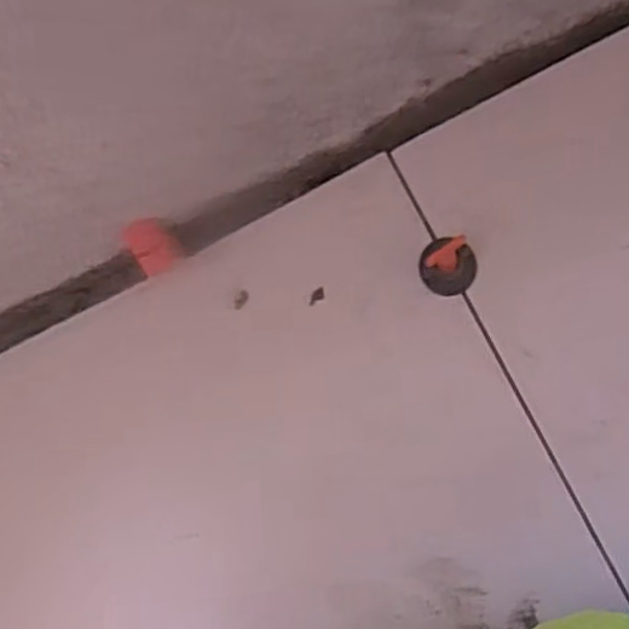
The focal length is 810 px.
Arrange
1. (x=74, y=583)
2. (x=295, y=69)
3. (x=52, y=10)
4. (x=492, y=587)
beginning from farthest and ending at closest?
1. (x=74, y=583)
2. (x=492, y=587)
3. (x=295, y=69)
4. (x=52, y=10)

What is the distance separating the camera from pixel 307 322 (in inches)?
19.59

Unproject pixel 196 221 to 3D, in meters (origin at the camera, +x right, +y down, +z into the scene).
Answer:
(-0.069, -0.055, 0.498)

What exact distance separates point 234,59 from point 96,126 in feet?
0.224

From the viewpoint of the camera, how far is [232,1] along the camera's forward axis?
1.084ft

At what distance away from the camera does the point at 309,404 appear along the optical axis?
0.495m

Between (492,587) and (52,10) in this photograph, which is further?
(492,587)

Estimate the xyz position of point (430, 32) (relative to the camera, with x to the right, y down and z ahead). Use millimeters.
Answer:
(59, -141, 411)

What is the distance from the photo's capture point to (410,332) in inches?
19.01

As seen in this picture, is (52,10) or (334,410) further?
(334,410)

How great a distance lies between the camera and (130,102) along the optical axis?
368 mm

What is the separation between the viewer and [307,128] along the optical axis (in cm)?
45.2

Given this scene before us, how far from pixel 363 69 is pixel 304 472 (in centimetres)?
23.4

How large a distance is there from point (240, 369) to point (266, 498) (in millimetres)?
81

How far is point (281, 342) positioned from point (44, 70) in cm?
22.3

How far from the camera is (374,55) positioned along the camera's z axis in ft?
1.339

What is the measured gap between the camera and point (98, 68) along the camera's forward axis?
337mm

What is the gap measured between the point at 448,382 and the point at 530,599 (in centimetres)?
13.4

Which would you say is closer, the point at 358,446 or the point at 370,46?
the point at 370,46

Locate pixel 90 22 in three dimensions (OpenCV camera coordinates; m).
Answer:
(-0.081, -0.106, 0.310)

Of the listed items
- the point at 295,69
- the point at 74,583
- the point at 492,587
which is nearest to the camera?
the point at 295,69

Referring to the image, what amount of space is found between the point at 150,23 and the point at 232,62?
5.2 cm

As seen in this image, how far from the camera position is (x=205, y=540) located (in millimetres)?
495
